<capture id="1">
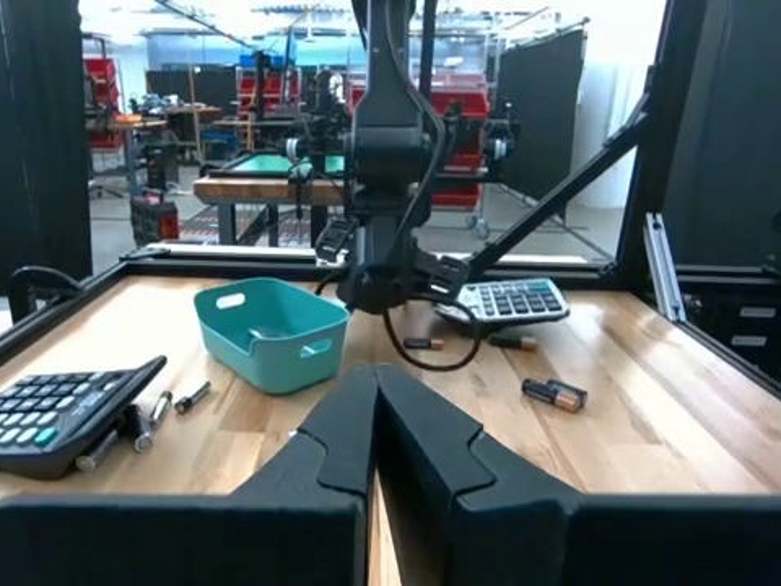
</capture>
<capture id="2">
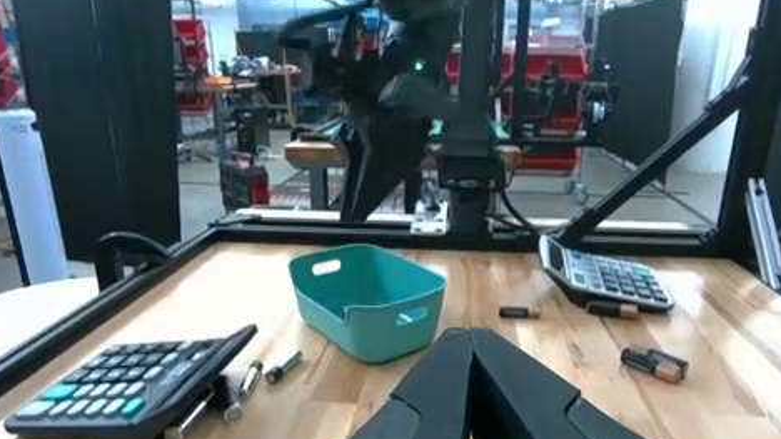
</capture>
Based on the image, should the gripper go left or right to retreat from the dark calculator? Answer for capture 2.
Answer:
right
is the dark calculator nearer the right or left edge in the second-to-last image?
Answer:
left
